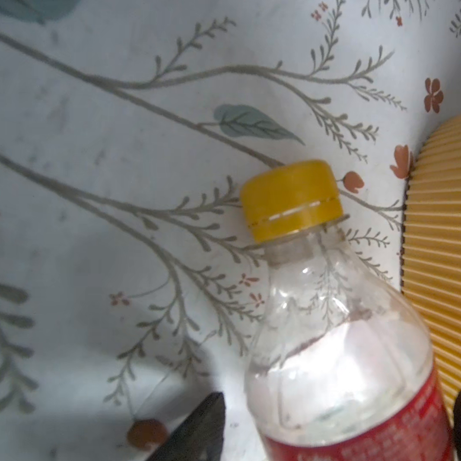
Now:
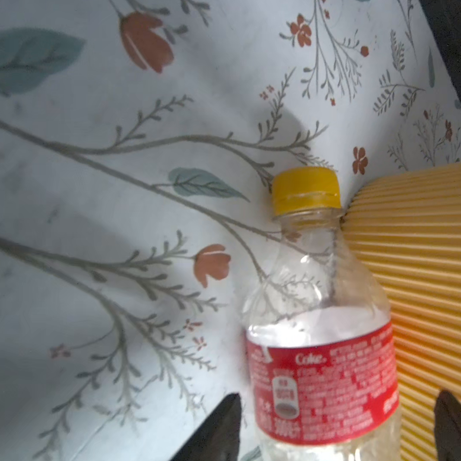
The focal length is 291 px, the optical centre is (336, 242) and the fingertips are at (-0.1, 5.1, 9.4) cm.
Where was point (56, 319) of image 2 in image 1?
[114, 265]
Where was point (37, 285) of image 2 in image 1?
[92, 230]
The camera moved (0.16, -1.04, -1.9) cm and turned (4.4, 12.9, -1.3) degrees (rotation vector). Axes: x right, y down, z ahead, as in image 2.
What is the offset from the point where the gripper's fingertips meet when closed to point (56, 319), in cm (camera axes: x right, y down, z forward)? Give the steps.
Same point in image 1: (114, 265)
Lens distortion: small
Corrected for the turn = (114, 265) rotated by (-4.4, -12.9, 1.3) degrees = (-18, 289)
Shift in x = -18 - 56 = -74 px
Pixels from centre = -18 - 336 = -354 px
Depth = (focal length · move right - pixels from centre · move ahead) / shift = (291 · 0.16 - (-354) · (-1.9)) / (-74) = (46.56 - 672.6) / (-74) = -626.04 / (-74) = 8.5 cm
Right of the camera ≈ -8.2 cm
Down from the camera ≈ 2.1 cm
Offset = (right, down, depth) - fingertips = (-8.2, 2.1, 8.5) - (-0.1, 5.1, 9.4) = (-8.1, -3.0, -0.9) cm
Would closing now pinch that exact spot? no
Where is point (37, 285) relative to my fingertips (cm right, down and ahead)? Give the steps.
Same point in image 1: (92, 230)
Lens distortion: small
Corrected for the turn = (92, 230) rotated by (-4.4, -12.9, 1.3) degrees = (-48, 244)
Shift in x = -48 - 37 = -85 px
Pixels from centre = -48 - 336 = -384 px
Depth = (focal length · move right - pixels from centre · move ahead) / shift = (291 · 0.16 - (-384) · (-1.9)) / (-85) = (46.56 - 729.6) / (-85) = -683.04 / (-85) = 8.0 cm
Right of the camera = (x - centre x) · depth / focal length = (37 - 336) · 8.0 / 291 = -8.2 cm
Down from the camera = (y - centre y) · depth / focal length = (285 - 242) · 8.0 / 291 = 1.2 cm
Offset = (right, down, depth) - fingertips = (-8.2, 1.2, 8.0) - (-0.1, 5.1, 9.4) = (-8.1, -3.9, -1.4) cm
Would closing now pinch that exact spot? no
